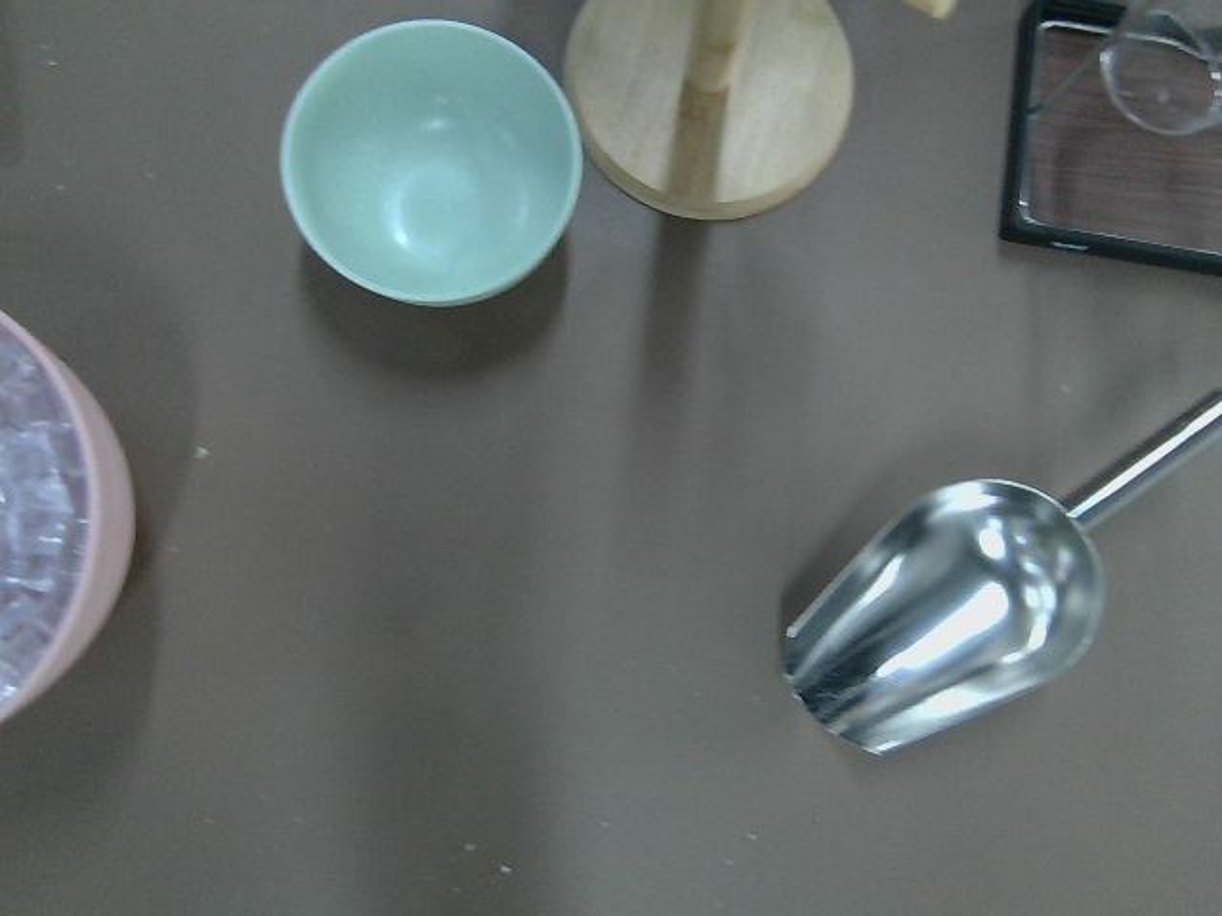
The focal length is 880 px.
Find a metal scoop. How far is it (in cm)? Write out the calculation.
Pixel: (969, 602)
Edges: (979, 480), (1066, 668)
Size in pixels = sqrt((1066 - 979)^2 + (668 - 480)^2) = 207 px
Real size: about 9.0 cm
Distance = focal length * real size / size in pixels = 880 * 9.0 / 207 = 38.3 cm
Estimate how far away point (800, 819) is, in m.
0.419
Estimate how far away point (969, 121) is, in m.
0.465
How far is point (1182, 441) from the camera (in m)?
0.390
